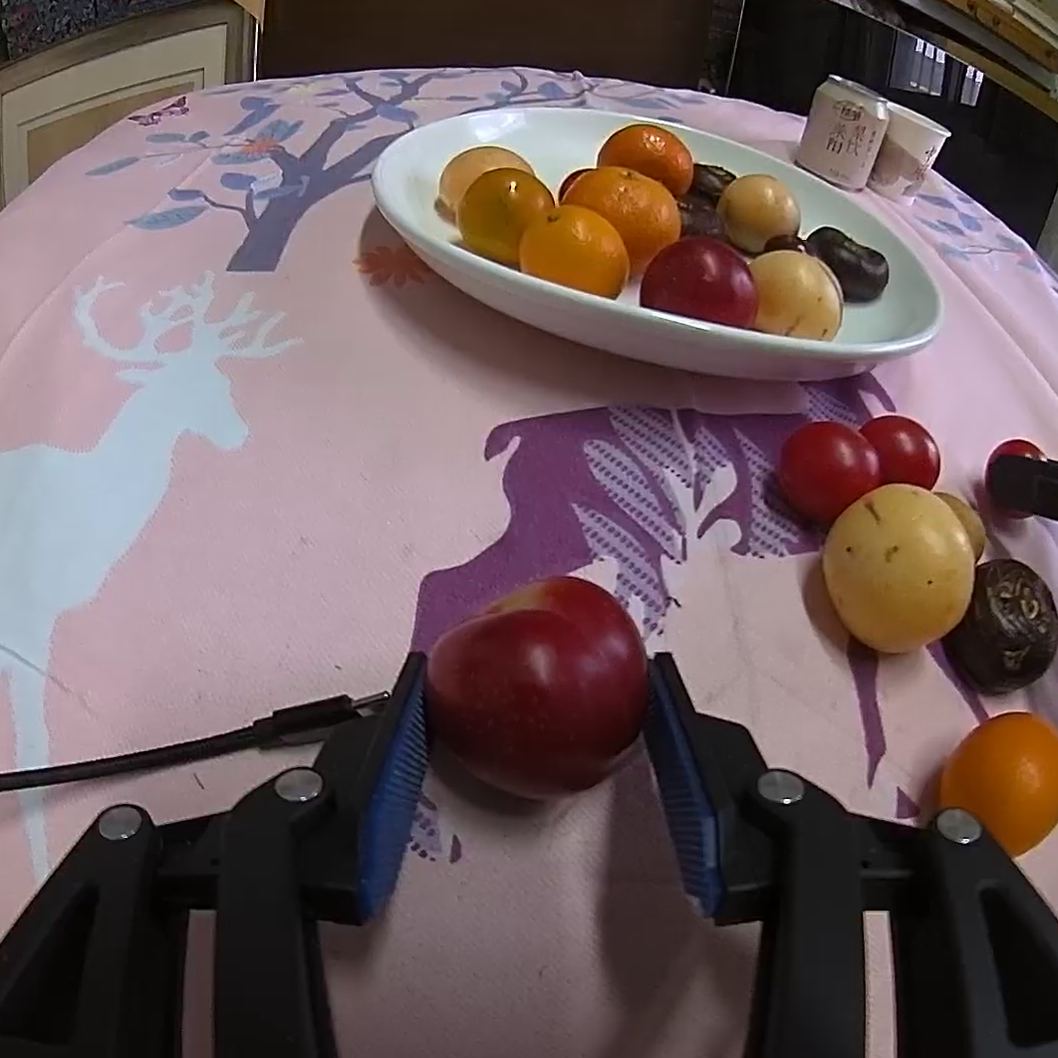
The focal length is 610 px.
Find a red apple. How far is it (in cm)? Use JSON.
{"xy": [538, 684], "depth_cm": 9.5}
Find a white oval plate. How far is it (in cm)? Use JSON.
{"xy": [560, 140], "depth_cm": 30.1}
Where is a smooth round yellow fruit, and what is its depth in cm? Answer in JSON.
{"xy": [898, 554], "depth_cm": 12.6}
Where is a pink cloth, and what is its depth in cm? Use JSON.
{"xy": [217, 523], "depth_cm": 14.4}
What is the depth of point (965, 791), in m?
0.105
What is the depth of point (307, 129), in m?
0.329
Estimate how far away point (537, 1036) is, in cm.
8.4
